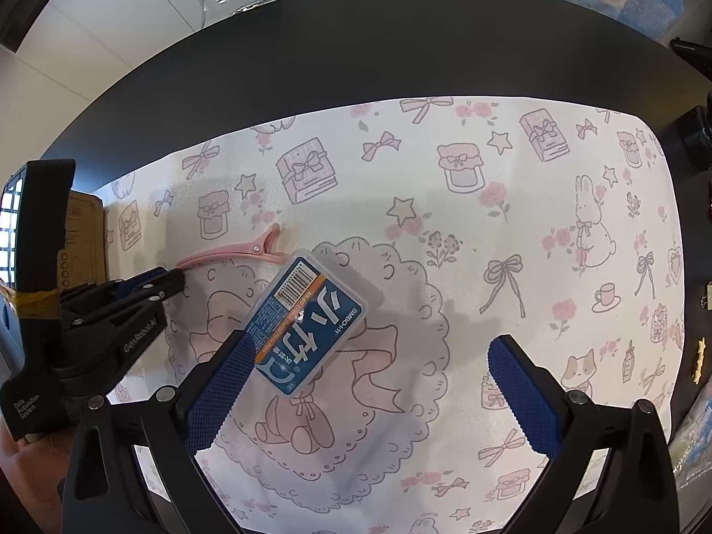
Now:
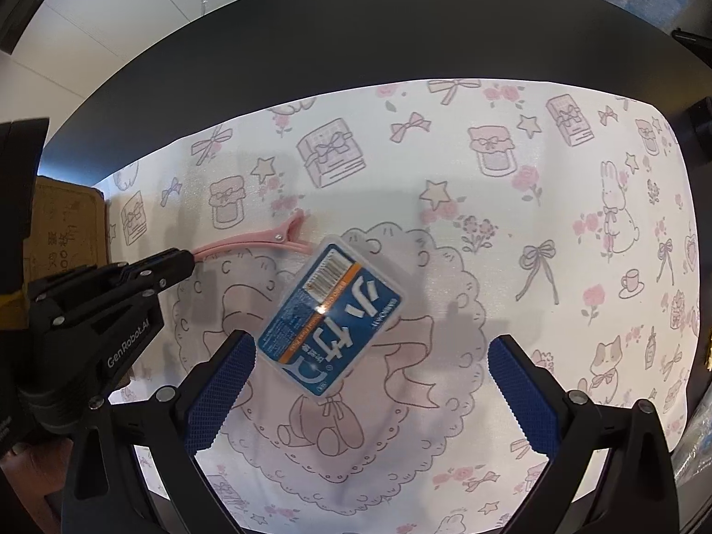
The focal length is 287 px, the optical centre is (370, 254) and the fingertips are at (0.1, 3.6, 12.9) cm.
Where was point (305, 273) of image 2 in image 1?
[276, 282]
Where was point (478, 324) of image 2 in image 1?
[442, 334]
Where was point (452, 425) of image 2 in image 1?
[418, 430]
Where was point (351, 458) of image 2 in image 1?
[323, 457]
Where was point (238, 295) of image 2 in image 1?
[221, 300]
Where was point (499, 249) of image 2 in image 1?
[463, 263]
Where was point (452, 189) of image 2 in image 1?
[418, 205]
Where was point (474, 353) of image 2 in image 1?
[438, 363]
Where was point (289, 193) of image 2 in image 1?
[267, 208]
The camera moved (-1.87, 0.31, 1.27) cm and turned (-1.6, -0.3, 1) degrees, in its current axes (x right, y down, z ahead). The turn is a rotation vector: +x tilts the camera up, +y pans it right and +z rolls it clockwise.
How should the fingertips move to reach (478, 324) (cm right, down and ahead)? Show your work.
Same point in image 1: (442, 334)
Lens distortion: too large to triangulate
Depth by eye ≈ 16.4 cm
Right of the camera ≈ 6.7 cm
Down from the camera ≈ 4.3 cm
From the fingertips = (right, down, depth) - fingertips = (6.7, 4.3, 16.4) - (0.1, 3.6, 12.9) = (6.6, 0.7, 3.5) cm
Would closing now pinch that exact spot? no
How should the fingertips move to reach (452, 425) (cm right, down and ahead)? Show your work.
Same point in image 1: (418, 430)
Lens distortion: too large to triangulate
Depth by eye ≈ 16.4 cm
Right of the camera ≈ 5.6 cm
Down from the camera ≈ 11.7 cm
From the fingertips = (right, down, depth) - fingertips = (5.6, 11.7, 16.4) - (0.1, 3.6, 12.9) = (5.5, 8.1, 3.5) cm
Would closing now pinch that exact spot? no
